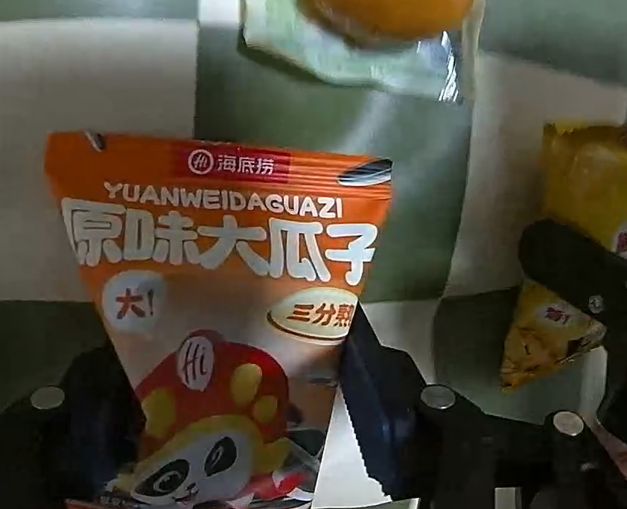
Query: distance from camera to the spot at pixel (196, 365)?
Result: It's about 0.087 metres away.
Query: Find the distance between the spot at pixel (134, 319) and the camera.
Result: I'd say 0.081 metres.
Query: the spot at pixel (18, 72) or the spot at pixel (395, 294) nearer to camera
Result: the spot at pixel (18, 72)
Query: I want to know how far the spot at pixel (204, 116) is from the camera.
Result: Roughly 0.133 metres.
Query: How much distance separates the camera from the spot at pixel (427, 358)?
Result: About 0.186 metres from the camera.
